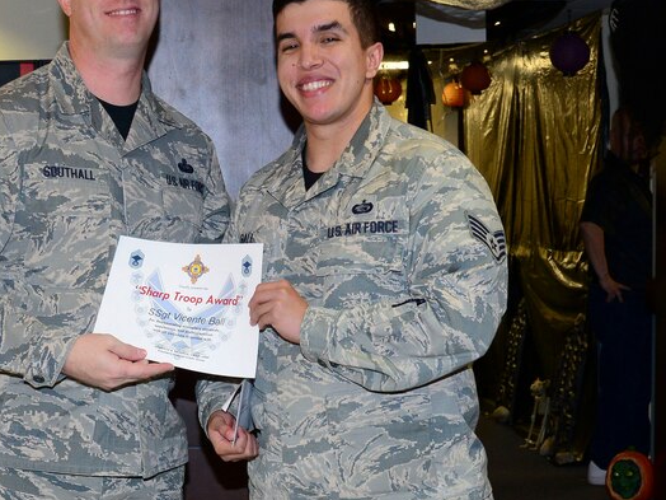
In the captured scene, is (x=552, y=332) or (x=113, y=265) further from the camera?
(x=552, y=332)

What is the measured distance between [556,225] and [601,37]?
132 cm

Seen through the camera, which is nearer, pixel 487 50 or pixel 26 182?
pixel 26 182

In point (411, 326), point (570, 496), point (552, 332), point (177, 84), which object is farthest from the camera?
point (552, 332)

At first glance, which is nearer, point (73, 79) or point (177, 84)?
point (73, 79)

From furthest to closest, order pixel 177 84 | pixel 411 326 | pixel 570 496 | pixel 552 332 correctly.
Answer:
pixel 552 332 → pixel 570 496 → pixel 177 84 → pixel 411 326

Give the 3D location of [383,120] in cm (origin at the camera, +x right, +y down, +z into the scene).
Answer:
(10, -25, 222)

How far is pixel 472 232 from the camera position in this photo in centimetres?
204

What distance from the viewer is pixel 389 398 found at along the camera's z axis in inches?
82.3

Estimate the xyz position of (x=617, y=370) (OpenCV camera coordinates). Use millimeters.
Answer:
(1515, 644, 6134)

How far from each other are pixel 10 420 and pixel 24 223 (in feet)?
1.24

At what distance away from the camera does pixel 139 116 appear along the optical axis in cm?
238

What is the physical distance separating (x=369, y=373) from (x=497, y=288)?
276 millimetres

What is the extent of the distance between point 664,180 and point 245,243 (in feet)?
12.9

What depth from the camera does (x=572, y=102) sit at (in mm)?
7405

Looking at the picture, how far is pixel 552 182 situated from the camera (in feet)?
25.5

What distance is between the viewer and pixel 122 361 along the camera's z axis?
6.94 feet

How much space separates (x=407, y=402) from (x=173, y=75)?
123 cm

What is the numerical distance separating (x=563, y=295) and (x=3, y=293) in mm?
5670

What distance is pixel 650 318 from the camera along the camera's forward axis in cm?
614

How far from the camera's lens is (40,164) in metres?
2.25

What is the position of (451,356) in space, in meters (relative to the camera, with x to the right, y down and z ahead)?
(0.21, 0.19, 2.03)

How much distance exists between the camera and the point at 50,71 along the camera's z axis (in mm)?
2342
